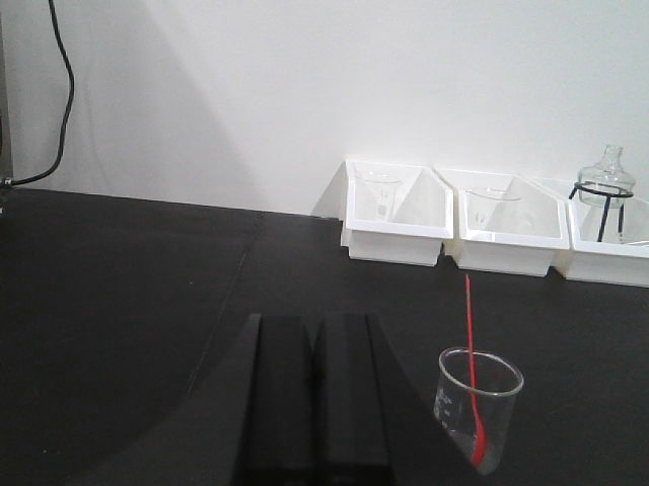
**Question:** The worktop at column 123, row 305 — depth?
**Answer:** 534 mm

**Question:** Give me the depth of the spot at pixel column 556, row 317.
**Answer:** 614 mm

**Question:** From the camera, how far is the spot at pixel column 498, row 192?
**Answer:** 877 mm

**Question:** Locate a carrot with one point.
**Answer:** This image doesn't seem to have a carrot in it.

